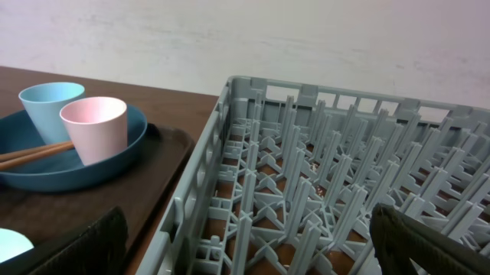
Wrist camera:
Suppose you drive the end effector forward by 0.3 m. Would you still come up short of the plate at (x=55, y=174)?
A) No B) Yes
A) No
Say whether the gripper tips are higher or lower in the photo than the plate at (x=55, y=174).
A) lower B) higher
A) lower
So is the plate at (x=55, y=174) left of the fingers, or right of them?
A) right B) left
B) left
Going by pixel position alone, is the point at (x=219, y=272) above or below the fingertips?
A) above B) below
B) below
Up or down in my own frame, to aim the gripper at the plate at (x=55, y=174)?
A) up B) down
B) down
